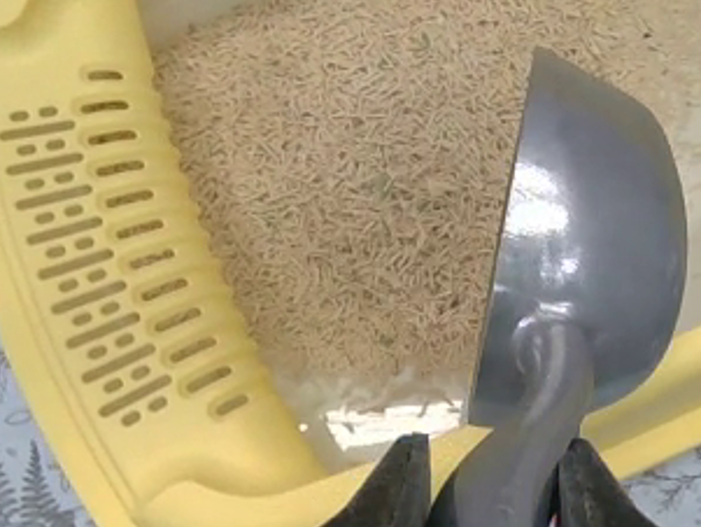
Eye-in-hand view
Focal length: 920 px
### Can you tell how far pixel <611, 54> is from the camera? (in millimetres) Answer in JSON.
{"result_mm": 432}

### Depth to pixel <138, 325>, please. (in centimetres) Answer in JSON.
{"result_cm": 33.3}

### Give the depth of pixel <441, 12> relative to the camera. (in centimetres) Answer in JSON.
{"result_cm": 43.6}

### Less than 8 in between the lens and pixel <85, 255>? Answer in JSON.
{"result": false}

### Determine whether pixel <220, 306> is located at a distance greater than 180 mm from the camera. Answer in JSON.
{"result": true}

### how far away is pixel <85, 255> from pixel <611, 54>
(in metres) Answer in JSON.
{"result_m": 0.254}

